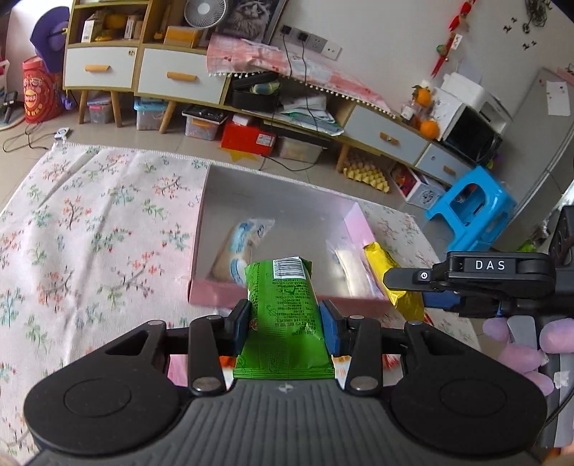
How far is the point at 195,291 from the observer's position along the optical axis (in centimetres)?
23.9

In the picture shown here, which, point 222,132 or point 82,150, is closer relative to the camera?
point 82,150

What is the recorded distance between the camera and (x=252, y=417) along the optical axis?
4.9cm

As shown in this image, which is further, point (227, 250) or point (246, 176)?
point (246, 176)

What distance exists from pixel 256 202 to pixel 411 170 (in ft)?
4.300

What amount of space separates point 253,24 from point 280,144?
2.007 feet

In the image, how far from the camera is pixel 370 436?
4.2cm

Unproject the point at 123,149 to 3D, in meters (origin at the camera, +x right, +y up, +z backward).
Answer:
(-0.274, 0.161, -0.374)

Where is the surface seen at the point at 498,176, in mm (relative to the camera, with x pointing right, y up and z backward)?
(1403, 441, -1295)

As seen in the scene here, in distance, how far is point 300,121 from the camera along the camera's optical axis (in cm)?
103.6

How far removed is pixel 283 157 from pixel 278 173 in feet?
0.470

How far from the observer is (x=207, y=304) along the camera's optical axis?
0.257m

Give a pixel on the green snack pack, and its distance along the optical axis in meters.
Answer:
(283,315), 0.134 meters

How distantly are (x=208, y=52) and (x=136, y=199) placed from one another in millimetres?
811

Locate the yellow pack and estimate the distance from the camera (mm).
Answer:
(380, 261), 227 mm

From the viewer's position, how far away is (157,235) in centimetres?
29.6

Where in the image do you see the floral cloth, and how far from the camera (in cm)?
[90, 229], 26.0 cm

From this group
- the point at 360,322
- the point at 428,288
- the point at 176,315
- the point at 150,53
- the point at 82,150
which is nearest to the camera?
the point at 360,322

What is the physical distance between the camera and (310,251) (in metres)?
0.378

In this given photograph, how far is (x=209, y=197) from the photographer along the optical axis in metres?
0.370
